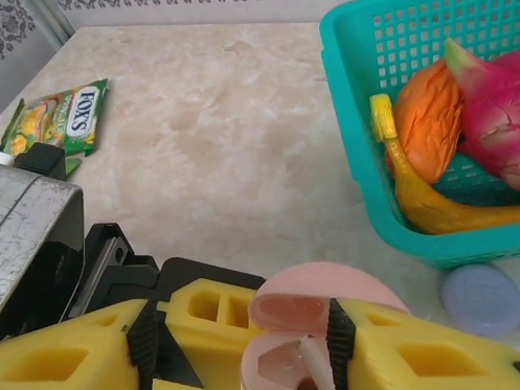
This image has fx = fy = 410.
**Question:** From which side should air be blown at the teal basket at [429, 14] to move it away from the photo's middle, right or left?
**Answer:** left

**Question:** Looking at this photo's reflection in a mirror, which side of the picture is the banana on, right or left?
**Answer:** left

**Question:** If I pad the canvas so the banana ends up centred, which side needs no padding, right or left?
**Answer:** left

